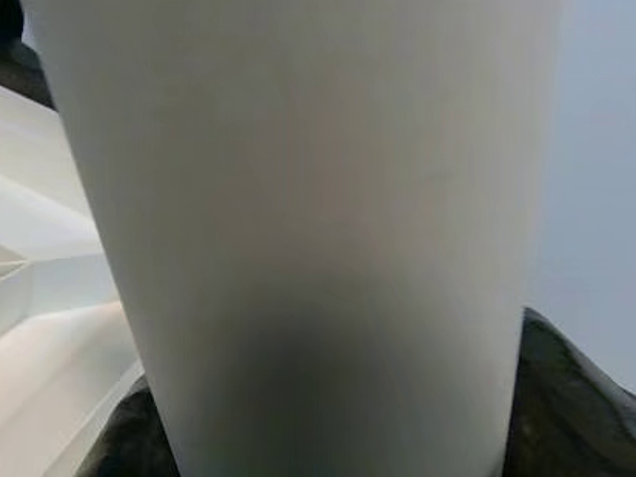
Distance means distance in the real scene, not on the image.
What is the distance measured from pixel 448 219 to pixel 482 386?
17 millimetres

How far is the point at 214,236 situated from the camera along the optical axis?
5.0 centimetres

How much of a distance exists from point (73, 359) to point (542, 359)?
260 millimetres

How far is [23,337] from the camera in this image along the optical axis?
0.282 metres

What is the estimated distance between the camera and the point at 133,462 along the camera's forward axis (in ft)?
0.194

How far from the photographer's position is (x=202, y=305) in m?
0.052

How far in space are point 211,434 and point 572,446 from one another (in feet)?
0.108

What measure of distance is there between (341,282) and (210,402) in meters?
0.017

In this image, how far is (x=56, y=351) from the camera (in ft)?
0.926

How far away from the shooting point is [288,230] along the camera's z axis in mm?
50

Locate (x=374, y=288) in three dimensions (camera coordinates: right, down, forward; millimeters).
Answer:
(5, 4, 51)

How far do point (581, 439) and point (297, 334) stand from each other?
0.093 ft

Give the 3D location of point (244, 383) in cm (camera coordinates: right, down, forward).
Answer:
(-0.6, 1.3, 5.3)

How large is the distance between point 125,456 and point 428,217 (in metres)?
0.038

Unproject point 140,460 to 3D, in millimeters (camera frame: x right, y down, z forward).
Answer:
(-18, 22, 59)

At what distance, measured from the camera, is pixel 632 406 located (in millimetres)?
61

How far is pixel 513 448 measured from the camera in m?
0.062

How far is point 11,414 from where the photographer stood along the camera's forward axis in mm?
243
